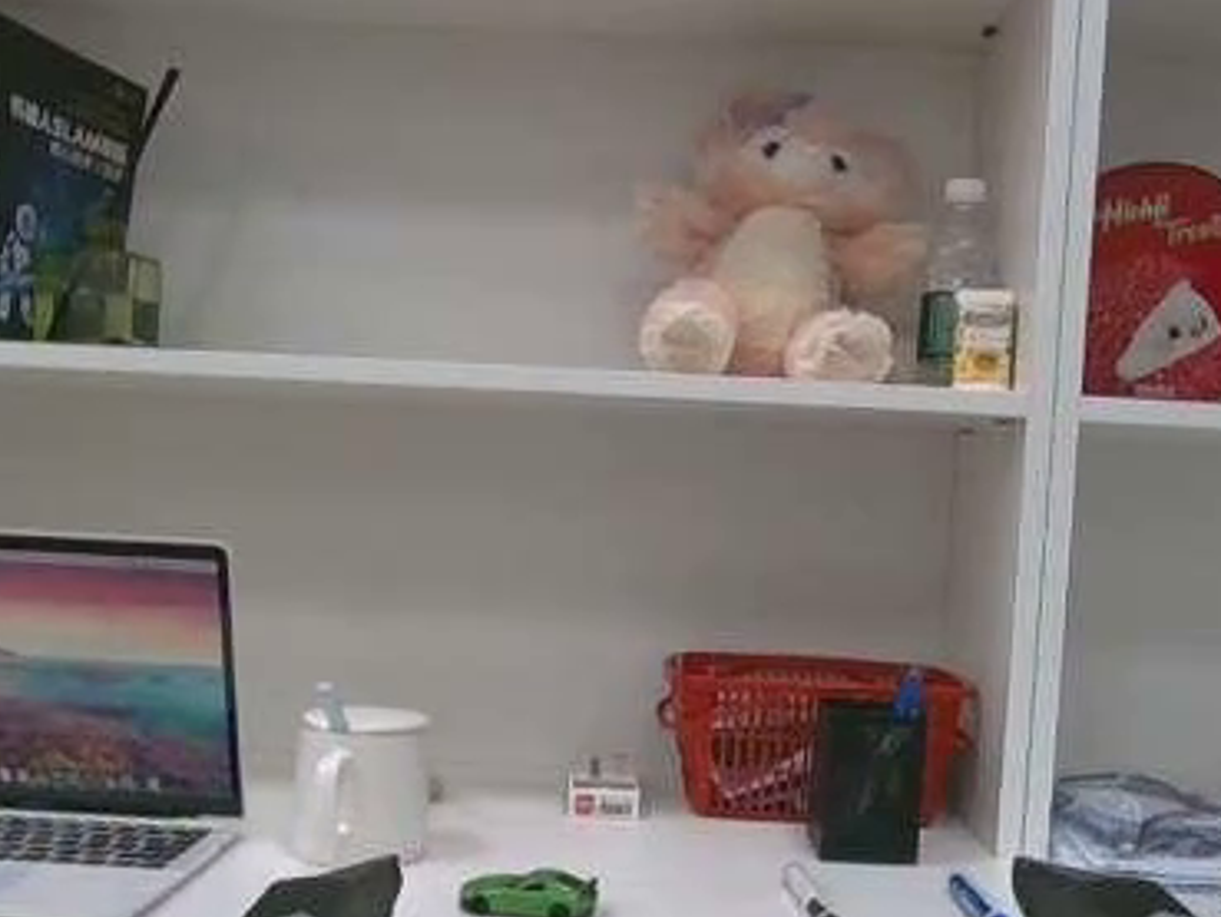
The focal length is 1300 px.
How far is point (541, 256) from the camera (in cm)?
117.0
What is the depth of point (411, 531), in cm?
118.8
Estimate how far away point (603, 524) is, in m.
1.186
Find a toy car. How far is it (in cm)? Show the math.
Location: (531, 892)
Endpoints: (461, 897), (597, 897)
Size in the image = 597 - 461 = 136 px
Real size ≈ 8.2 cm
Distance = focal length · real size / size in the image = 1300 · 8.2 / 136 = 78.4 cm
